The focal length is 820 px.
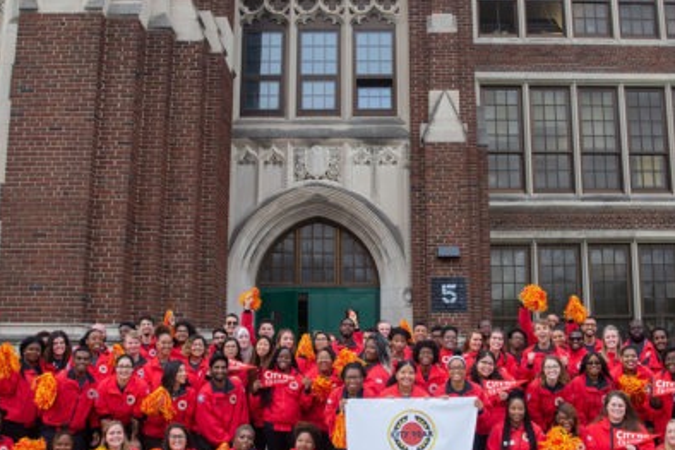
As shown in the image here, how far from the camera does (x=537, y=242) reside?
629 inches

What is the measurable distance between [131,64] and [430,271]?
5856mm

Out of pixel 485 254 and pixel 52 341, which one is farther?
pixel 485 254

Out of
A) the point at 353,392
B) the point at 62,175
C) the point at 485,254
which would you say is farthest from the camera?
the point at 485,254

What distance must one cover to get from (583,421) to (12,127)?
28.5ft

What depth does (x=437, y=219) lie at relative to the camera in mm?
14091

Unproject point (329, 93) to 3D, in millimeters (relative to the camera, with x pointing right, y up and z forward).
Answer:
(-137, 2481, 15459)

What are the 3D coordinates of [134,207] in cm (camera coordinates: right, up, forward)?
(-290, 25, 1208)

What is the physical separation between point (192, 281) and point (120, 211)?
1.61 m

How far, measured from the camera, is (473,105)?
1471 cm

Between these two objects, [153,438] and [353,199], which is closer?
[153,438]

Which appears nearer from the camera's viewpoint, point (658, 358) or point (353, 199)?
point (658, 358)

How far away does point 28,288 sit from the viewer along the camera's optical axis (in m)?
11.3

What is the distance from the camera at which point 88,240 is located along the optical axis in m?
11.5

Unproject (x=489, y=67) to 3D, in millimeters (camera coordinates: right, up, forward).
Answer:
(3102, 3227, 16556)

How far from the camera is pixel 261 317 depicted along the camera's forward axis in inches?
595

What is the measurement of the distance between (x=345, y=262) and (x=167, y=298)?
3.65 meters

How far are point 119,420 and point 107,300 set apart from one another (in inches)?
144

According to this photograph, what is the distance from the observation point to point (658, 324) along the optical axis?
15.6 meters

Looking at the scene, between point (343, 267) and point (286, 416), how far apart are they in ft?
22.6

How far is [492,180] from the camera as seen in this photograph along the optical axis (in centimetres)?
1630

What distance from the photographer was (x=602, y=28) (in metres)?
16.8

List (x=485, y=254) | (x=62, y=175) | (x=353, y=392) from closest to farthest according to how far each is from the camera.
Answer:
(x=353, y=392) → (x=62, y=175) → (x=485, y=254)
